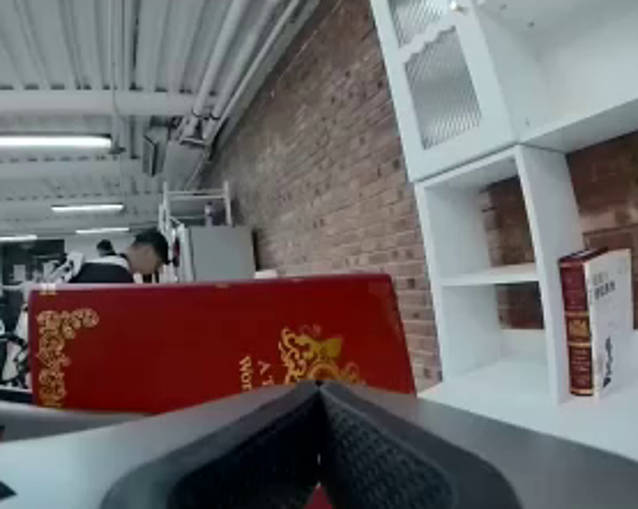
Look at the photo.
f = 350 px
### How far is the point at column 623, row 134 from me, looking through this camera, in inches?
24.2

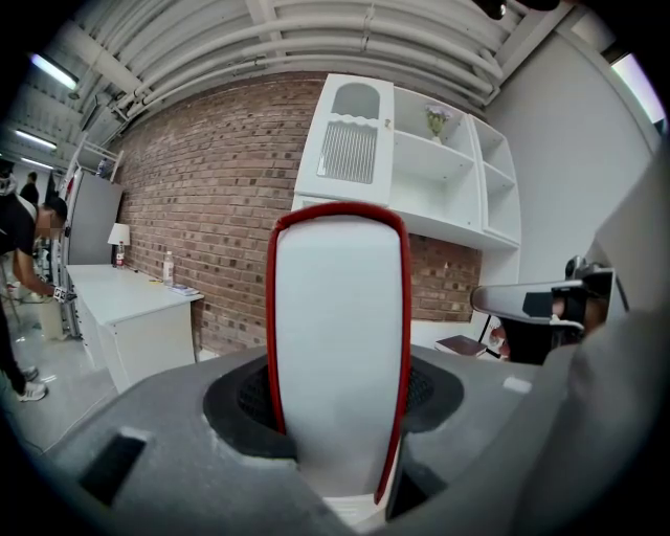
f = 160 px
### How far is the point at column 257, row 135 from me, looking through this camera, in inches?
30.2

